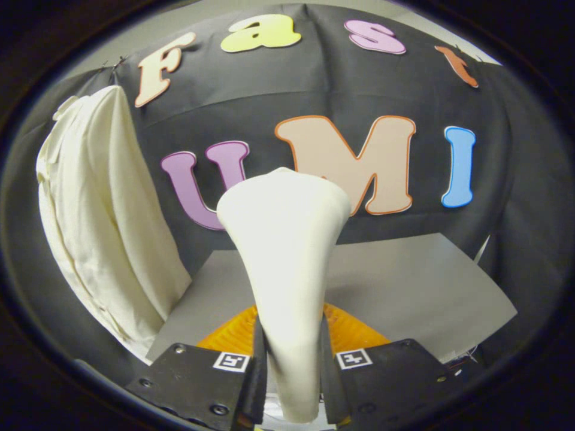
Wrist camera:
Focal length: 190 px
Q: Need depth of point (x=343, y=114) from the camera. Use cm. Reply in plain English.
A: Point (x=343, y=114) lies at roughly 37.2 cm from the camera.
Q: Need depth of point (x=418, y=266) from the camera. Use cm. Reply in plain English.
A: Point (x=418, y=266) lies at roughly 31.5 cm from the camera.
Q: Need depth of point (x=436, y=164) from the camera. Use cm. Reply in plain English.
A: Point (x=436, y=164) lies at roughly 39.3 cm from the camera.
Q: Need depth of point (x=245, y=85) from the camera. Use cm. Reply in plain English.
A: Point (x=245, y=85) lies at roughly 35.2 cm from the camera.
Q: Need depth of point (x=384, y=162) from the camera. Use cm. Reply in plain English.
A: Point (x=384, y=162) lies at roughly 41.3 cm from the camera.
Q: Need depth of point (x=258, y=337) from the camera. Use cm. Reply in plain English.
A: Point (x=258, y=337) lies at roughly 8.9 cm from the camera.
